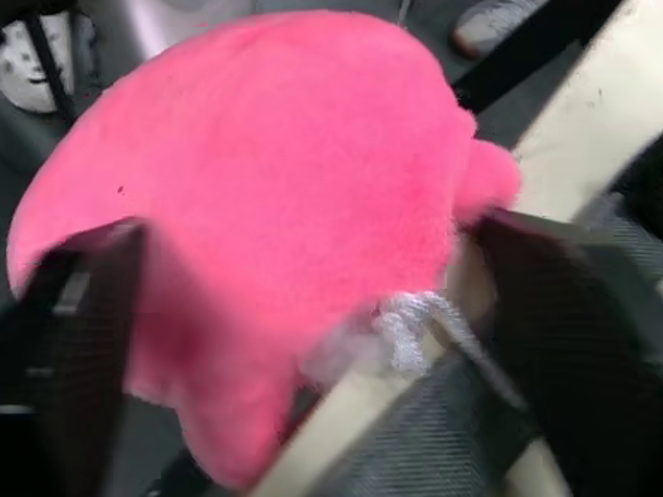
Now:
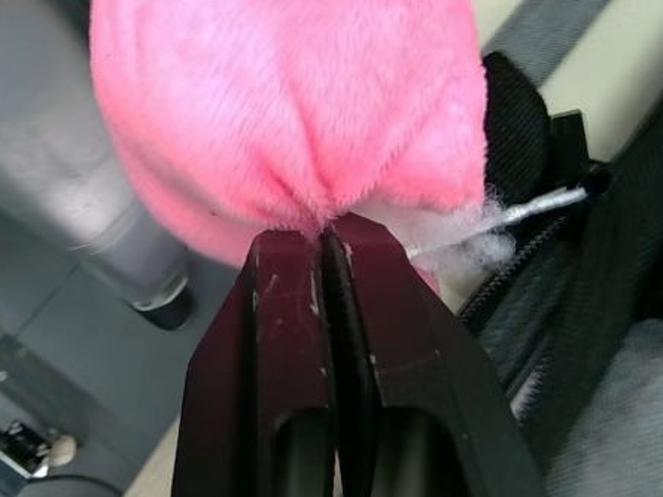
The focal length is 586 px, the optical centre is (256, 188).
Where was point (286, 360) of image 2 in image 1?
on the gripper
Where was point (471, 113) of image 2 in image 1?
moved
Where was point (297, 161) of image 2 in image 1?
moved
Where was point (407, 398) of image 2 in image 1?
on the gripper
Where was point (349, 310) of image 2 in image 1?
on the gripper
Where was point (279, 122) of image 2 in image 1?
moved
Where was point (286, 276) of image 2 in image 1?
on the gripper
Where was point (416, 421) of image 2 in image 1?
on the gripper
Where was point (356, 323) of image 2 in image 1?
on the gripper
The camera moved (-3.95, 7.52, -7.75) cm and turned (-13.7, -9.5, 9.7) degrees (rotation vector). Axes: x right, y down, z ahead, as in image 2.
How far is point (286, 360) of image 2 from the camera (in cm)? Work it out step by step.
Match in image 1: it moves with the camera, so can't triangulate
Estimated depth ≈ 6.2 cm
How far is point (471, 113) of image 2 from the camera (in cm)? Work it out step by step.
Match in image 1: it moved, so can't triangulate
Estimated depth ≈ 9.3 cm
